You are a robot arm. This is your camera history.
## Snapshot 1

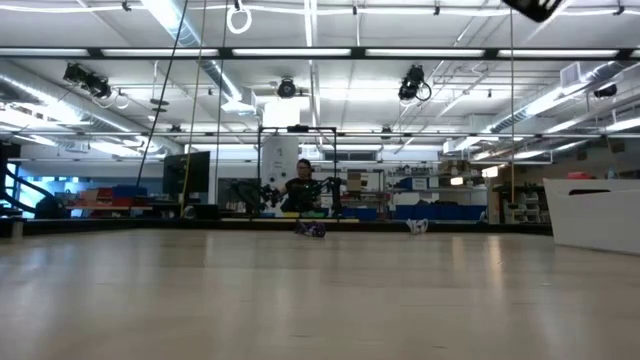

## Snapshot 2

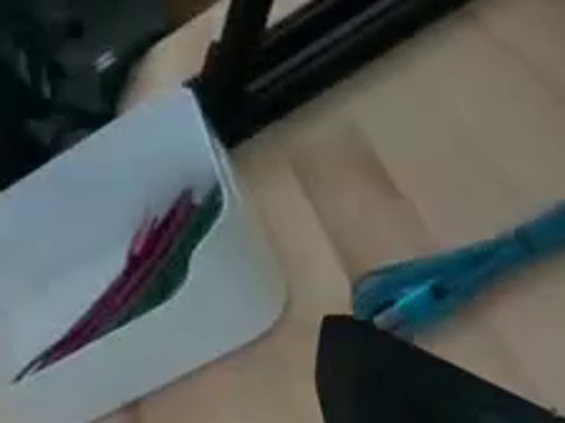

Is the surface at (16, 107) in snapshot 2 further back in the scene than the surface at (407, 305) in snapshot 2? Yes.
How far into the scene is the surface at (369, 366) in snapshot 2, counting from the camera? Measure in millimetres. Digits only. 95
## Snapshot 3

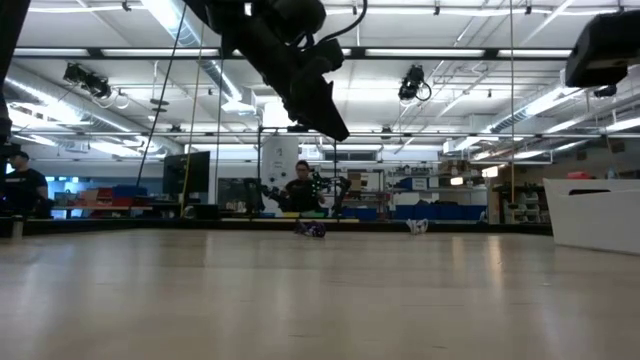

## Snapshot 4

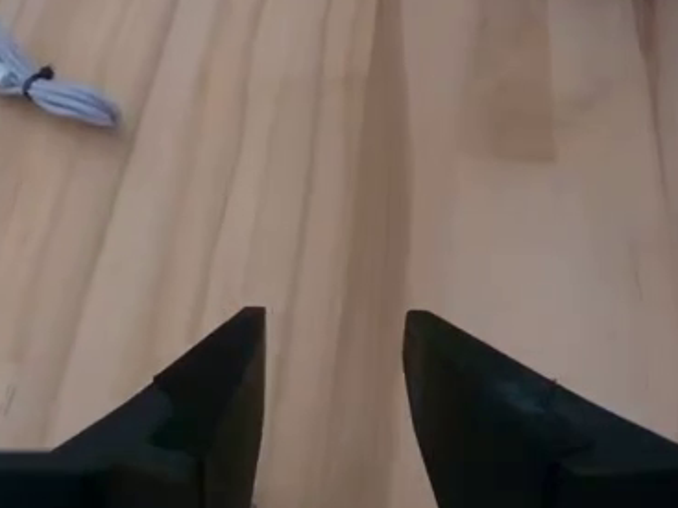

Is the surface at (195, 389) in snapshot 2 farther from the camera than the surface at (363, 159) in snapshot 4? Yes.
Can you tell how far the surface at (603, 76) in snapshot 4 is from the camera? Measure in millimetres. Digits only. 311
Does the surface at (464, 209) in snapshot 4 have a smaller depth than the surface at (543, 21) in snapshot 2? Yes.
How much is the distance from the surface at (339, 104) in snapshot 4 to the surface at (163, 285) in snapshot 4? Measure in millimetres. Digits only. 128
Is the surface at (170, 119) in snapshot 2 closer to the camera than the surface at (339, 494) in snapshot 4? No.
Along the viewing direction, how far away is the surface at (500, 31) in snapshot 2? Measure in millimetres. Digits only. 509
